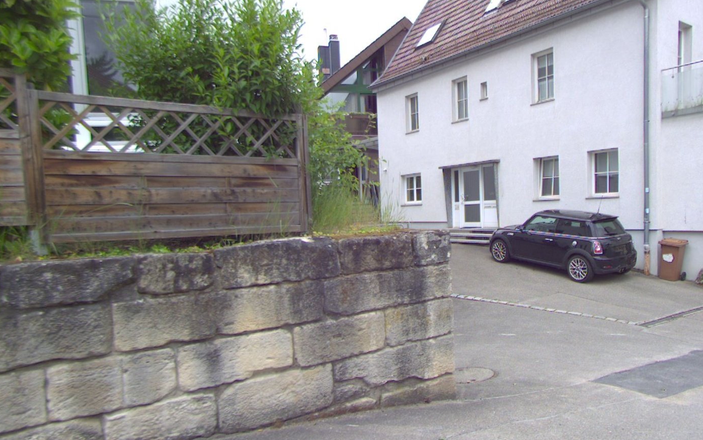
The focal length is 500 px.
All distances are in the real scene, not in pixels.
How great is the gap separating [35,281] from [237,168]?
1.50 m

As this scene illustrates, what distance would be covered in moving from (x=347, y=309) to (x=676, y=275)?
10.7 meters

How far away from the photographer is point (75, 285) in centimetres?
275

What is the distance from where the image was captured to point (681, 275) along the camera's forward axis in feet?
36.6

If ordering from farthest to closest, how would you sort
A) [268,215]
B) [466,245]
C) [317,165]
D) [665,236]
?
1. [466,245]
2. [665,236]
3. [317,165]
4. [268,215]

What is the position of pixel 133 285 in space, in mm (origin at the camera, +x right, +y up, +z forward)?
(-1243, -362, 2896)

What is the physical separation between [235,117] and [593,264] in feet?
31.2

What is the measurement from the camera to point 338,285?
3559mm

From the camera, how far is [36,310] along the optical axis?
264 centimetres

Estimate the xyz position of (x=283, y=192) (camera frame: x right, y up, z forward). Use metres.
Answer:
(-0.51, 0.20, 3.86)

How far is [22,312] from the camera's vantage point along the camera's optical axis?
2630 mm

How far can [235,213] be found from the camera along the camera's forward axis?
3720mm

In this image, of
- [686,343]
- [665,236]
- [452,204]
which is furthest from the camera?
[452,204]

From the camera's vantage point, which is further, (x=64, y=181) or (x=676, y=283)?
(x=676, y=283)

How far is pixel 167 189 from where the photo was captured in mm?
3479

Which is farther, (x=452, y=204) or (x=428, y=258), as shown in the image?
(x=452, y=204)

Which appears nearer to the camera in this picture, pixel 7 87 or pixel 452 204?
pixel 7 87

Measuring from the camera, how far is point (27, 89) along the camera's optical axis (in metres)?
3.04

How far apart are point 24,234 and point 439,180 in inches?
614

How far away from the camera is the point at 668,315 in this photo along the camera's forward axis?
8073mm

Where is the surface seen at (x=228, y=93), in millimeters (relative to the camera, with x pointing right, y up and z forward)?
(-900, 886, 3753)

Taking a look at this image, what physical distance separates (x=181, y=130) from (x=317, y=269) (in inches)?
53.9

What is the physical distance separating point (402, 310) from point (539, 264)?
9420 millimetres
